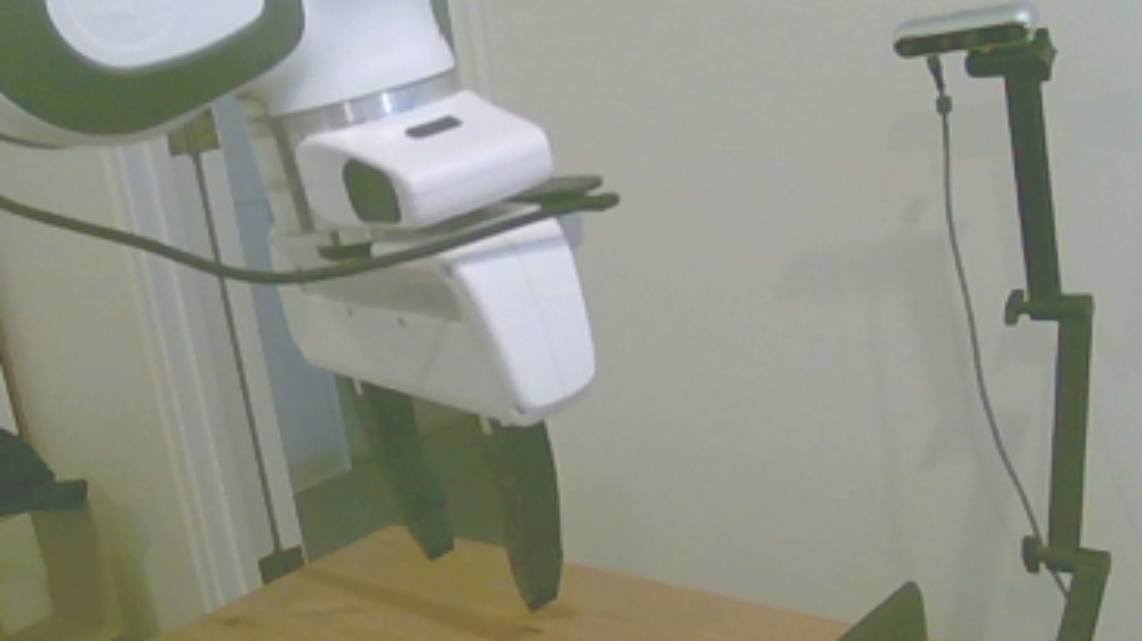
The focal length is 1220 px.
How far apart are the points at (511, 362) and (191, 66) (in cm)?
14.6
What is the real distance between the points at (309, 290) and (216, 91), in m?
0.148
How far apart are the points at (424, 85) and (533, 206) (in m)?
0.066
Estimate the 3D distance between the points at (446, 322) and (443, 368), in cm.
2.4
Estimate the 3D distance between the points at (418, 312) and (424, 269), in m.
0.021
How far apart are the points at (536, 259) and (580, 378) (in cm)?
4.8
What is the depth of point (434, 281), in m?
0.465
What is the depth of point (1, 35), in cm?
38.1
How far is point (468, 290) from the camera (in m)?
0.430
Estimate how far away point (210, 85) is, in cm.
41.4
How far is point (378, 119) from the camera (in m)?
0.452
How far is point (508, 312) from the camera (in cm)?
43.1
